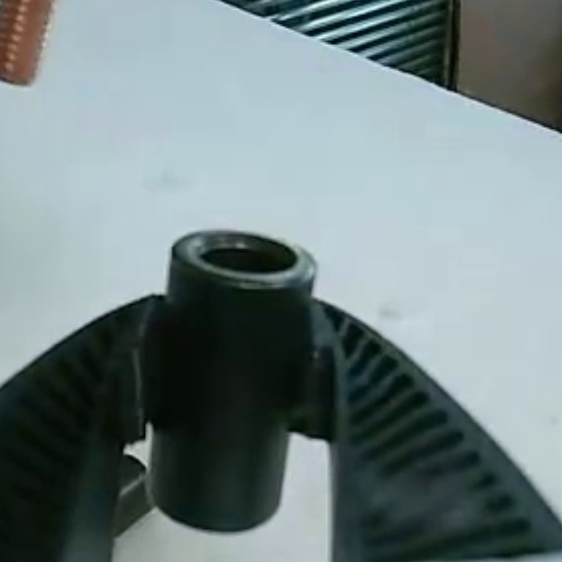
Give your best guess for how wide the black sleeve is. 0.9 inches.
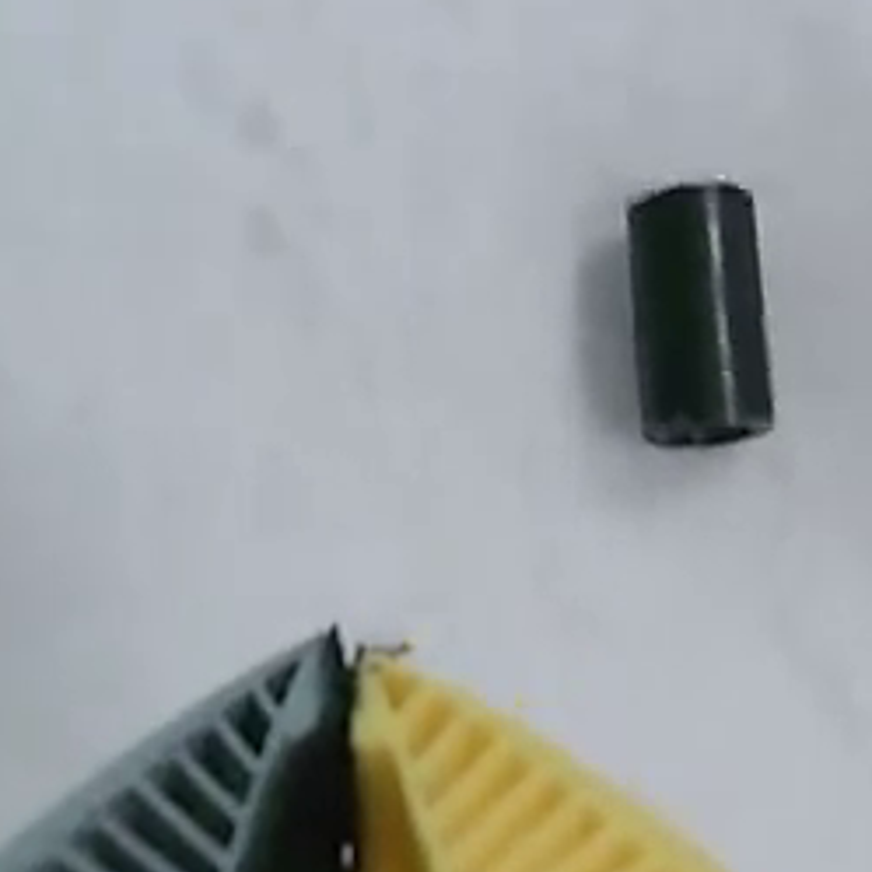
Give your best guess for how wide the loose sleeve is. 0.8 inches.
